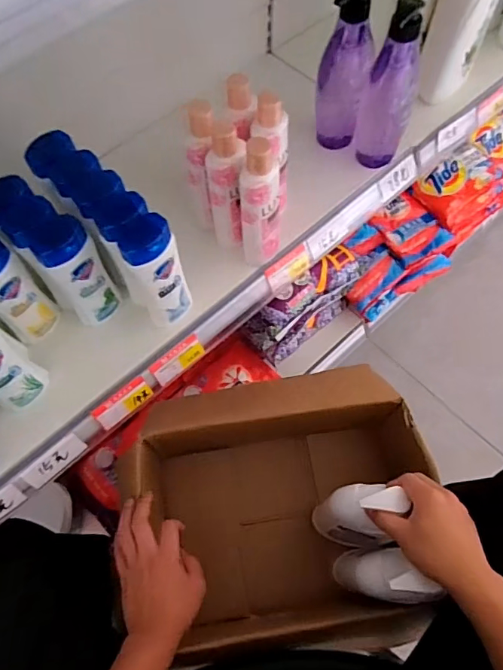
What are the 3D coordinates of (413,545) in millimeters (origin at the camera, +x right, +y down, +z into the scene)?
(169, 219, 497)

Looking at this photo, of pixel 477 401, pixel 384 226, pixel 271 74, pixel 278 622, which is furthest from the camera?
pixel 477 401

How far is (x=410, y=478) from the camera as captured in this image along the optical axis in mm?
537

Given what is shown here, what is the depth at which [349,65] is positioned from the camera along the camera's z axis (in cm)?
58.6

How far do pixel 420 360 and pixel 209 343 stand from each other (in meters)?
0.952

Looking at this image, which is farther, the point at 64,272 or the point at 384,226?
the point at 384,226

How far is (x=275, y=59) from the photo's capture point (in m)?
0.794

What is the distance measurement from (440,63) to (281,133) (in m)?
0.300

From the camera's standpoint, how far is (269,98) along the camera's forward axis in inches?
19.54

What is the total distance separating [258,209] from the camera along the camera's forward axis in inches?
20.50

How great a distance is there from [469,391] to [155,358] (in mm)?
1010

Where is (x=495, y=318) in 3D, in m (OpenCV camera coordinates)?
(0.633, -0.044, 1.241)

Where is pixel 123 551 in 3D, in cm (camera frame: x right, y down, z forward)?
(-15.3, 25.8, 57.0)

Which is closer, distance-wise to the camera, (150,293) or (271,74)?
(150,293)

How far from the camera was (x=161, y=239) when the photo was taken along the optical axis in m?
0.460

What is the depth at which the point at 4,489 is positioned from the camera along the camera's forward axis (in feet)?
1.692

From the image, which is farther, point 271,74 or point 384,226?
point 384,226

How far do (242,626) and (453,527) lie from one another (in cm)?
32.3

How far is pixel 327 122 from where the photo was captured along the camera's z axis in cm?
65.1

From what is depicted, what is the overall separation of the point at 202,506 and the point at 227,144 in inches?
20.88

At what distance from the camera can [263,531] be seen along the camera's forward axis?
73.9cm

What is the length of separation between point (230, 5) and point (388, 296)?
634mm

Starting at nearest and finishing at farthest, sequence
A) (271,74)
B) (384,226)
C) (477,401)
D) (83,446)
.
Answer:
(83,446), (271,74), (384,226), (477,401)
